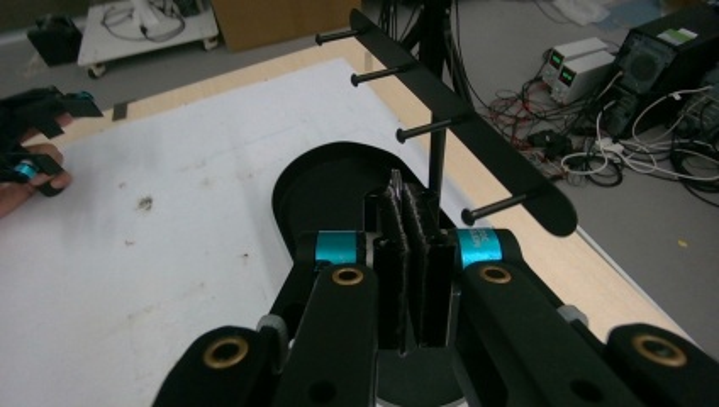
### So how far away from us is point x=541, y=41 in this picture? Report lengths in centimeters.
182.5 cm.

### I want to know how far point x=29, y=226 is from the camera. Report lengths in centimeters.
42.7 cm.

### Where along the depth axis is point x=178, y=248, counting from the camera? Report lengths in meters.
0.395 m.

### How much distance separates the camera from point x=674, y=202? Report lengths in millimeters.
1204 mm.

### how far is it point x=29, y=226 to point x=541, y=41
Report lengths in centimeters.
208.0 cm.

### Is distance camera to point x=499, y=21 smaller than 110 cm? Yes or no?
No.

